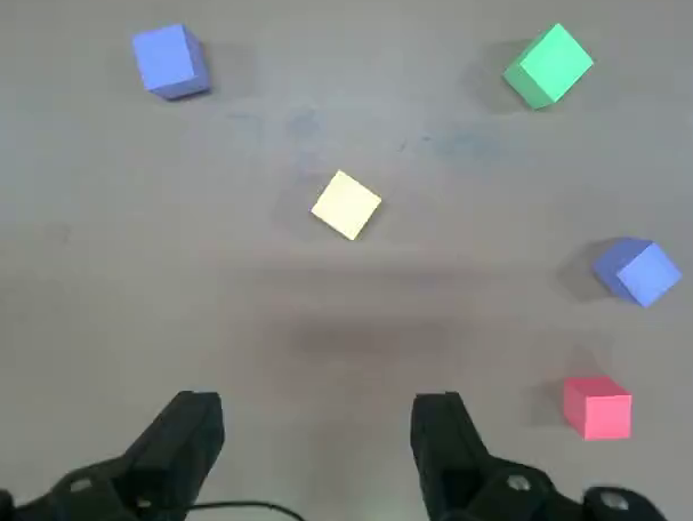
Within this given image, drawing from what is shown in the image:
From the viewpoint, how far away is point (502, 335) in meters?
0.614

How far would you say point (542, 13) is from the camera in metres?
0.543

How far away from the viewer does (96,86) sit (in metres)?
0.558

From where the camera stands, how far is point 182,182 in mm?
578

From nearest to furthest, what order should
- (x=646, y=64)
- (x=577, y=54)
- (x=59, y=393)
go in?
(x=577, y=54), (x=646, y=64), (x=59, y=393)

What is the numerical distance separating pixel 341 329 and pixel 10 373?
1.562ft

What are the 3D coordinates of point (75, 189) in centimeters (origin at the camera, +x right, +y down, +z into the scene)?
(-35.7, -9.4, 58.0)

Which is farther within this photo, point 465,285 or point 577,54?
point 465,285

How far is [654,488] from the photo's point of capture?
2.150ft

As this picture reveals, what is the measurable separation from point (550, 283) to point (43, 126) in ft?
2.301

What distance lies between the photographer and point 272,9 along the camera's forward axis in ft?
1.782

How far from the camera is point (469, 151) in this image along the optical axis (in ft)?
1.876

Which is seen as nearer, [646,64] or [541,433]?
[646,64]

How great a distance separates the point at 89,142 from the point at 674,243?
789mm

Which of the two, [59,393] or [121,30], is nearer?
[121,30]

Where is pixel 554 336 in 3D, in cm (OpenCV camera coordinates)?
(29.1, 10.7, 61.5)

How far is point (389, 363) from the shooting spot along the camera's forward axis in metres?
0.621

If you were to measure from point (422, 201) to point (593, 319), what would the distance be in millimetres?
292

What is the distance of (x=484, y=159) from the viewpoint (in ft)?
1.882

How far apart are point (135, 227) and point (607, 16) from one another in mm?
662

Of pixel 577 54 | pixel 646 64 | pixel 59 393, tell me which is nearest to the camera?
pixel 577 54

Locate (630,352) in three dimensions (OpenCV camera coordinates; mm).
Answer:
(403, 130, 619)

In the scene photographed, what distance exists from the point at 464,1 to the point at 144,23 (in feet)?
1.301
